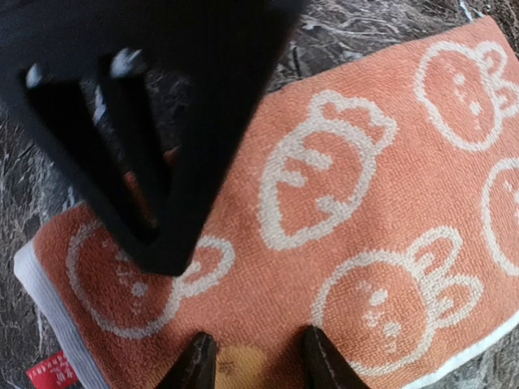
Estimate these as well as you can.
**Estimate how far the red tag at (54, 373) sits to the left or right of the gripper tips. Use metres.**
0.116 metres to the left

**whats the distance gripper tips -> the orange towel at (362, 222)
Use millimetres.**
57 millimetres

